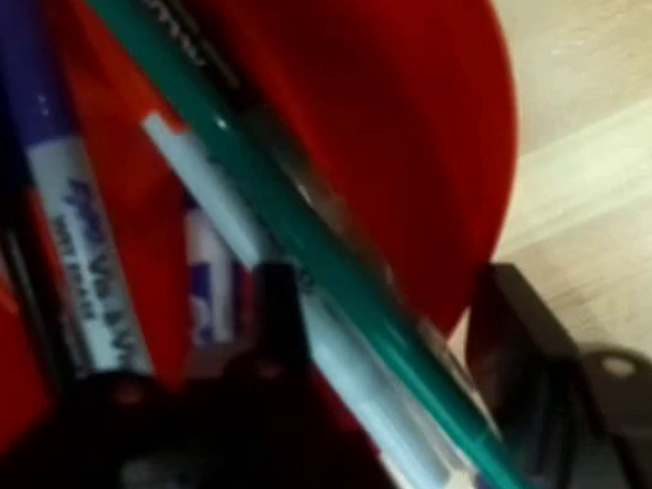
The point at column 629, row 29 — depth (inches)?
8.5 in.
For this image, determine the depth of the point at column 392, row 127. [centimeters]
19.5 cm or so.
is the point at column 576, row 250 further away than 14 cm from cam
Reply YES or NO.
YES.
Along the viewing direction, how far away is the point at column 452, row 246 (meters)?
0.193 m or so.
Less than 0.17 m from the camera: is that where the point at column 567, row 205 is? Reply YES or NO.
NO.
